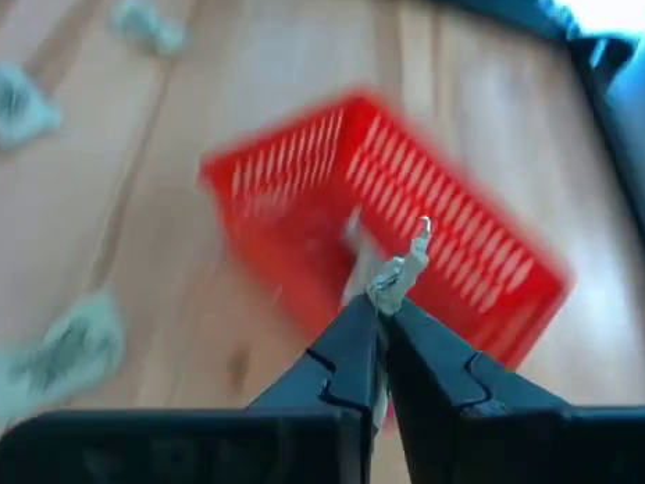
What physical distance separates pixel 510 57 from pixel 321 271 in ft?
1.06

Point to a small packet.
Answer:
(407, 266)

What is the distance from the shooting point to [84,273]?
0.21m

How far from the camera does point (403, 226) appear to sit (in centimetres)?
26.7

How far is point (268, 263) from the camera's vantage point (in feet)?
0.62

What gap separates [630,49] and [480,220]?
359 mm

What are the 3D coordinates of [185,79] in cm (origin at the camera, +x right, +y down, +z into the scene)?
(-8.8, -10.4, 29.6)

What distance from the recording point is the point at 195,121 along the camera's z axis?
0.28m

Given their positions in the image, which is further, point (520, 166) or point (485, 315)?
point (520, 166)

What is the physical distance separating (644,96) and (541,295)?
266.3cm

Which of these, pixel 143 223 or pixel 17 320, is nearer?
pixel 17 320

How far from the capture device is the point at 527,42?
45.2 cm

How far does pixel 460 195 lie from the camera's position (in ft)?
0.77

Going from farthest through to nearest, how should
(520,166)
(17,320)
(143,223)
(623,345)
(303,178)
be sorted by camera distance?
(520,166) → (623,345) → (303,178) → (143,223) → (17,320)

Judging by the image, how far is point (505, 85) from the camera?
39.8 centimetres

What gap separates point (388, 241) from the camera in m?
0.27

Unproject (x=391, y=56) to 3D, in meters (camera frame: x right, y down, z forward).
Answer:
(0.057, -0.154, 0.372)

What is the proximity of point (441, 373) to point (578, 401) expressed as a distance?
0.23m
